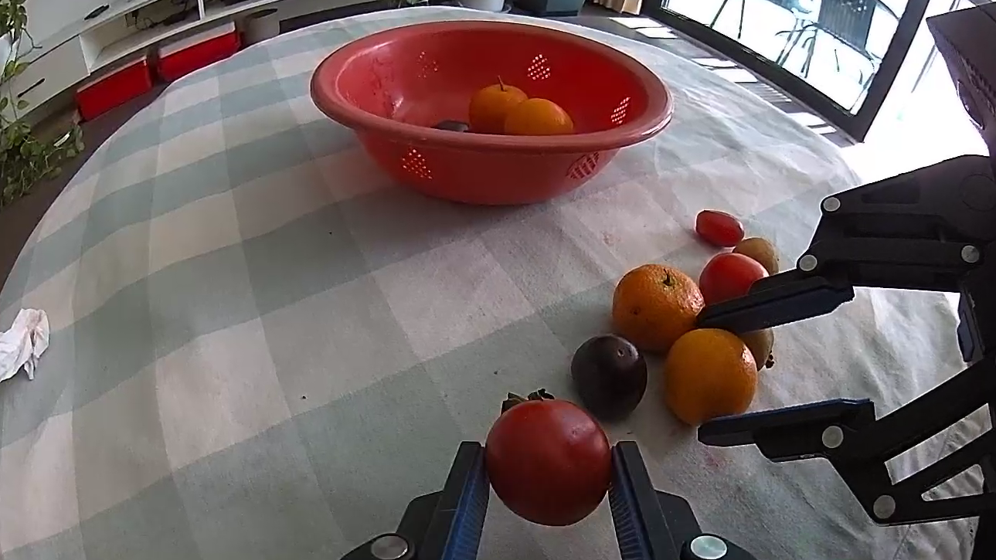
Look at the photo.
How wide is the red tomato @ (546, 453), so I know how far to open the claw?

Around 30 mm.

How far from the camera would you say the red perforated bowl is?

Around 265 mm.

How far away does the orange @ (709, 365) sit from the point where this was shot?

Around 162 mm.

